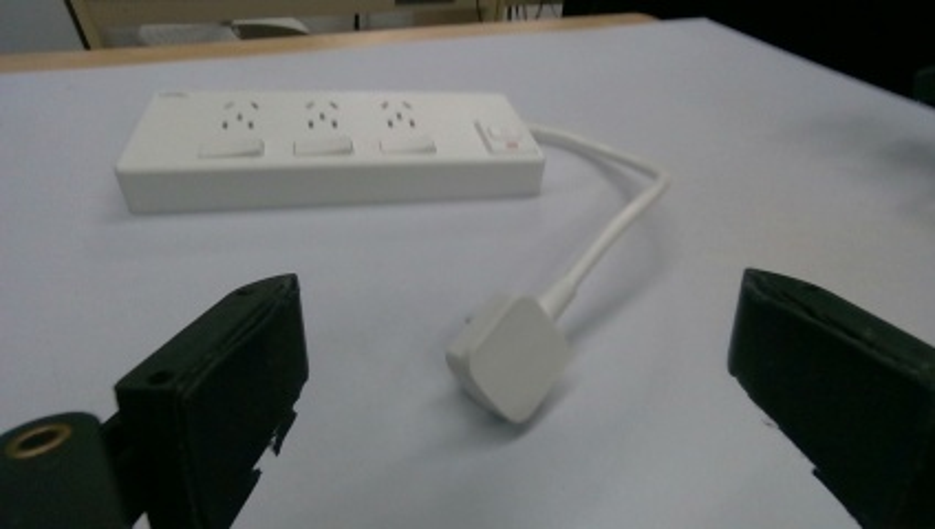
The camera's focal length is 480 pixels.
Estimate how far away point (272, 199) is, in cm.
24.3
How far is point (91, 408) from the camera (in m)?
0.158
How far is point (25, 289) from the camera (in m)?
0.191
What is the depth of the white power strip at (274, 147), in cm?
24.6
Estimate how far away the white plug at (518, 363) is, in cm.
17.2
